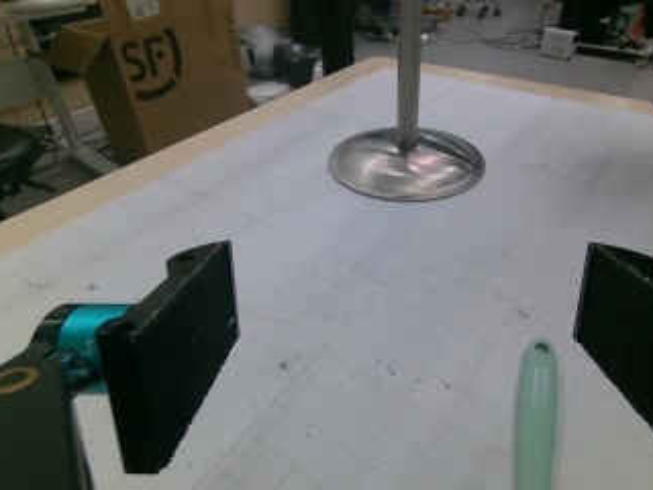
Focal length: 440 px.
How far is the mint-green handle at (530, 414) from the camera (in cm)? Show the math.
True size ≈ 2.1 cm
Endpoints: (515, 414), (558, 414)
Apparent size = 558 − 515 = 43 px
Distance = focal length × true size / apparent size = 440 × 2.1 / 43 = 21.5 cm
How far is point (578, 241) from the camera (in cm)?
32.7
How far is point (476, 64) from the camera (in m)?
2.881
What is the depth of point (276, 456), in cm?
20.6
